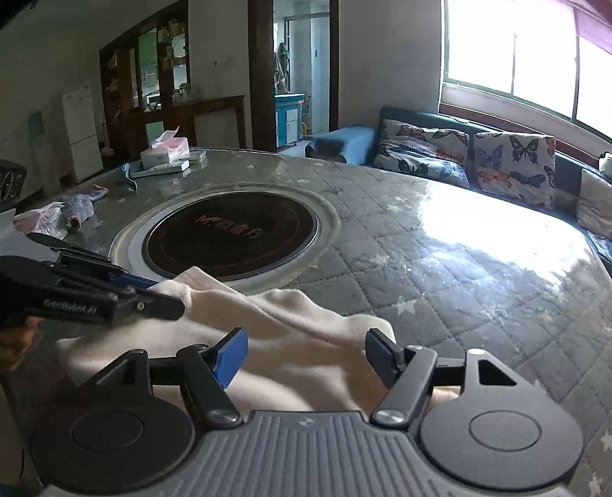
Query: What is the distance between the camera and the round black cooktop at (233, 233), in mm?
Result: 354 millimetres.
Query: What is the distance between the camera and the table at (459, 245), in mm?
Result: 326 millimetres.
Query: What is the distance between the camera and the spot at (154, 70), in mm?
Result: 3228 millimetres.
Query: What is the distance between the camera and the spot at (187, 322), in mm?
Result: 195 millimetres.
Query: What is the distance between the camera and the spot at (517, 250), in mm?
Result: 318 millimetres.
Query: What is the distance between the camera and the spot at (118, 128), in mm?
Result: 3264 millimetres.
